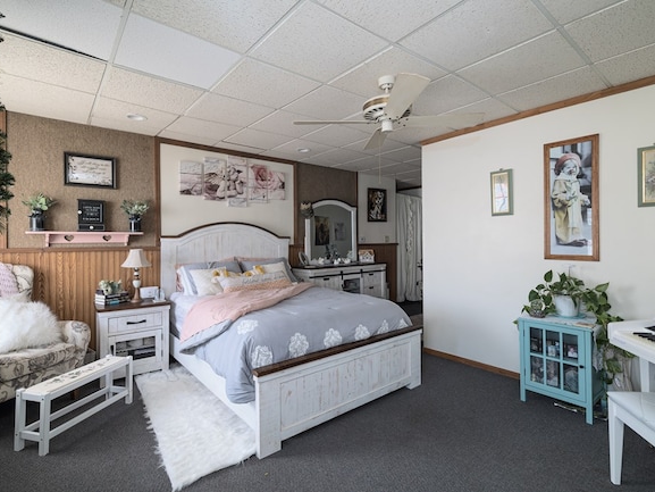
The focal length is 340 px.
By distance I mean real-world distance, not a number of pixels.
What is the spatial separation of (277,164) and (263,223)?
92cm

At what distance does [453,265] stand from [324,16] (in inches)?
118

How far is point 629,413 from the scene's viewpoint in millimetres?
1883

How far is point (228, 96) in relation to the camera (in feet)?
9.65

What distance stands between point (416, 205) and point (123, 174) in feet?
18.6

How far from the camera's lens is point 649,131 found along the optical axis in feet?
9.08

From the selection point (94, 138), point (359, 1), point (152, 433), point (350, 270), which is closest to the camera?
point (359, 1)

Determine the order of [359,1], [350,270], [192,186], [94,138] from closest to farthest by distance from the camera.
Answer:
1. [359,1]
2. [94,138]
3. [192,186]
4. [350,270]

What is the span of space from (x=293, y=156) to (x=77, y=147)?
2597 mm

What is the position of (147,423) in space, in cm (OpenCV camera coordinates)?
(-137, 134, 258)

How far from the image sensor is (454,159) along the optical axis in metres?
4.03

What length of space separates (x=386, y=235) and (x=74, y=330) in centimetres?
508

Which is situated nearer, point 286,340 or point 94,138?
point 286,340

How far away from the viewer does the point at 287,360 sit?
93.8 inches

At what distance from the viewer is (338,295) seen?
3516mm

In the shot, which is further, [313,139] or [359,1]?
[313,139]

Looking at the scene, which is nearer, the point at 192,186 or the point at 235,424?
the point at 235,424

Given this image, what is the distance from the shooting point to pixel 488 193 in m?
3.73

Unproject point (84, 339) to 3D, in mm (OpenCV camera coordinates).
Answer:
(-2135, 816, 2974)

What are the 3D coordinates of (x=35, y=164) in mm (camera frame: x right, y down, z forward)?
(-2889, -810, 3339)

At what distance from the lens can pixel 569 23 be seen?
205 centimetres

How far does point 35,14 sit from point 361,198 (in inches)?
195

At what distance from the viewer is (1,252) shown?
3180 mm
